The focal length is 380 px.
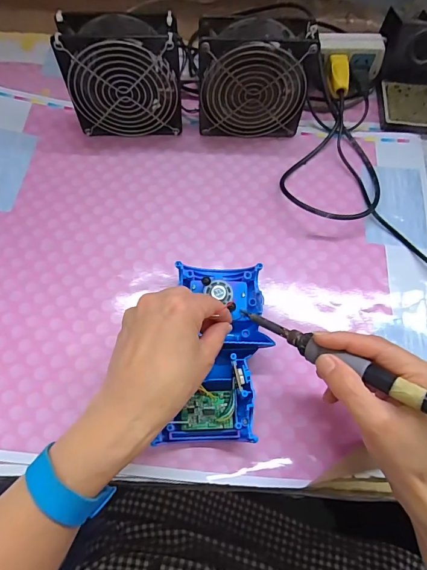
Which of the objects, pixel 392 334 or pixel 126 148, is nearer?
pixel 392 334

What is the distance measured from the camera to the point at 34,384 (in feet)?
1.103

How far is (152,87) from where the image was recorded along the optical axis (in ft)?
1.327

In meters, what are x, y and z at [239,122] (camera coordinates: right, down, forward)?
(0.030, -0.192, 0.443)

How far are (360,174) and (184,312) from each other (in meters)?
0.306

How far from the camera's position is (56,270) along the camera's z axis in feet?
1.259

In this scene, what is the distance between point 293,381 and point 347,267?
0.137 metres

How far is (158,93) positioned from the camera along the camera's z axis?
1.353ft

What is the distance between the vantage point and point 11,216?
1.346ft

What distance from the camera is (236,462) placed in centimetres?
31.7

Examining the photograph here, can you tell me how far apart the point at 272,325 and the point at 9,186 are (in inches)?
13.16

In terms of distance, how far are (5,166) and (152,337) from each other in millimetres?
320

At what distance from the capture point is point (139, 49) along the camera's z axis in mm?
368

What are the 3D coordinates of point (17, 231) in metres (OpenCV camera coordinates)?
(-0.209, -0.057, 0.401)

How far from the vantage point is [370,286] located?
388 mm

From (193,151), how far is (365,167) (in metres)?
0.206

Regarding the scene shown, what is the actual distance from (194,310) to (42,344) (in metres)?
0.176

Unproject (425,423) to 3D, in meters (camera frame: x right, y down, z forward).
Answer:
(0.136, 0.089, 0.241)

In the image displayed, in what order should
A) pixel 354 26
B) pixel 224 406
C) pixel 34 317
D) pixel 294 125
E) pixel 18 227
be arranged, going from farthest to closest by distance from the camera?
pixel 354 26 > pixel 294 125 > pixel 18 227 > pixel 34 317 > pixel 224 406

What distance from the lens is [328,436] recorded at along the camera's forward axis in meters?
0.323

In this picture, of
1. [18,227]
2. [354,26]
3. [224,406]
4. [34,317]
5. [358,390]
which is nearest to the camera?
[358,390]

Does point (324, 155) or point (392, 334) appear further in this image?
point (324, 155)

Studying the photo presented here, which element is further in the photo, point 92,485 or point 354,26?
point 354,26
